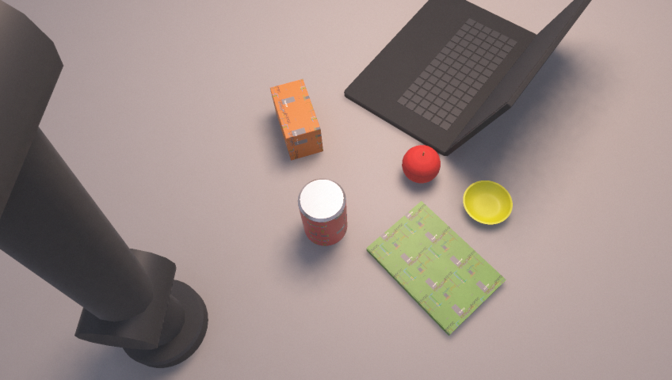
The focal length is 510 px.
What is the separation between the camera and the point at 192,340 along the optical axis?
2.502 ft

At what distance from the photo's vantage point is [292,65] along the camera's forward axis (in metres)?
1.04

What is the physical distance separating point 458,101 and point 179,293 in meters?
0.60

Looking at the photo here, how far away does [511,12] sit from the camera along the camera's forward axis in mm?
1079

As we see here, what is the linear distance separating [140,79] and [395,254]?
62.7 centimetres

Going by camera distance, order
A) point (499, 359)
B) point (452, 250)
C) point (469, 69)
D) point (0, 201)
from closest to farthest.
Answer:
1. point (0, 201)
2. point (499, 359)
3. point (452, 250)
4. point (469, 69)

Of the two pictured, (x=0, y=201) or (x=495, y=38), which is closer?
(x=0, y=201)

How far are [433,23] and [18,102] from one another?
2.993 ft

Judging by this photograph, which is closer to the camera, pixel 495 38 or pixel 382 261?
pixel 382 261

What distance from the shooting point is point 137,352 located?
2.484 ft

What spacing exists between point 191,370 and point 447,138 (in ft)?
1.91

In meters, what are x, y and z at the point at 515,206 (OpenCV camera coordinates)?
(0.308, 0.028, 0.878)

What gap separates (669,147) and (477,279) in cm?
44.7

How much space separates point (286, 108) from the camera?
2.947 ft

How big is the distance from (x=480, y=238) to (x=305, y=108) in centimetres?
37.3

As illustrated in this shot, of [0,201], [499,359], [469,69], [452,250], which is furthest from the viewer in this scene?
[469,69]

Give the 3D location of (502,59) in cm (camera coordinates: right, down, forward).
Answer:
(32.7, -25.7, 100.6)

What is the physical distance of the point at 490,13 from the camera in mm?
1064

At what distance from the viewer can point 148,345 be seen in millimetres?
652

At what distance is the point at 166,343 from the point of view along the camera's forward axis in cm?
76.2

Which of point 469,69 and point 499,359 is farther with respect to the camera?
point 469,69

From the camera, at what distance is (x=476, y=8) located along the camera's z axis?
3.517 feet

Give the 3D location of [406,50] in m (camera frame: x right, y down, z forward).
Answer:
(0.143, -0.282, 1.028)
